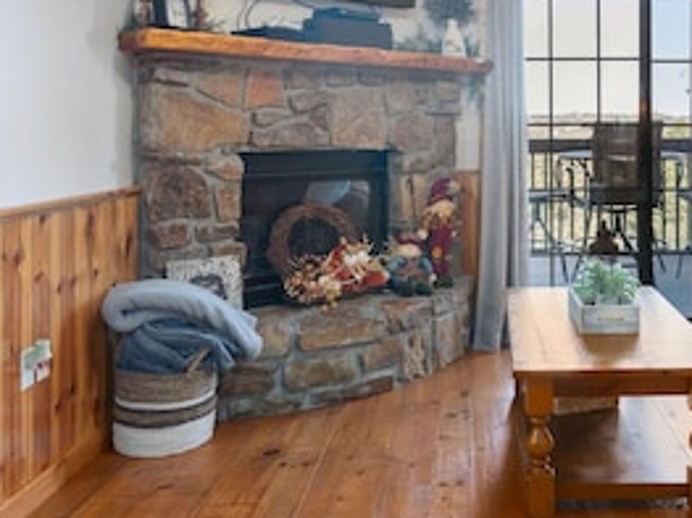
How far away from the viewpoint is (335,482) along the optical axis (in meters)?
2.87

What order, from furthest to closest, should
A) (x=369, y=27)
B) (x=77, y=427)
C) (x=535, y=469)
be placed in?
(x=369, y=27) > (x=77, y=427) > (x=535, y=469)

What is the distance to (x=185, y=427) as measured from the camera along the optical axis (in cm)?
324

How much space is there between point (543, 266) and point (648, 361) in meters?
2.64

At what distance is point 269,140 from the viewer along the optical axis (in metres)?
3.82

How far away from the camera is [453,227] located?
4487 millimetres

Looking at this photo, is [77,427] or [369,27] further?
[369,27]

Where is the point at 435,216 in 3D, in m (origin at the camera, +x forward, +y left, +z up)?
(4.29, -0.50, 0.23)

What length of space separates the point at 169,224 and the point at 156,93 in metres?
0.56

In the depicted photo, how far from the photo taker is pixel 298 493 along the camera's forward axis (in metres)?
2.81

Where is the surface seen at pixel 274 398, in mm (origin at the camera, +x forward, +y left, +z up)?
(3582, 280, -591)

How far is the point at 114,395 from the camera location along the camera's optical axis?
3323 millimetres

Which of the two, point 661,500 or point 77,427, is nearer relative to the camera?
point 661,500

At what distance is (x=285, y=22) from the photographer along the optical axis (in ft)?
13.6

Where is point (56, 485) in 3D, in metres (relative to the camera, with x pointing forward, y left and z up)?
(3.00, 0.96, -0.76)

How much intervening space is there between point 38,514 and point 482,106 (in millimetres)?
2969

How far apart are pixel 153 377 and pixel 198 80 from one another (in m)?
1.30

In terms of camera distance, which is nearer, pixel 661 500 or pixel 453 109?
pixel 661 500

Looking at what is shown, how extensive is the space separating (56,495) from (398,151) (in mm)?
2269

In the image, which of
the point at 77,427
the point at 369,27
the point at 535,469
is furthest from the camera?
the point at 369,27

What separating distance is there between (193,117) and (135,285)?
2.71ft

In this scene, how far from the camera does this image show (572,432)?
304cm

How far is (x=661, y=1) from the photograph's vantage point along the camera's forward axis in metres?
4.60
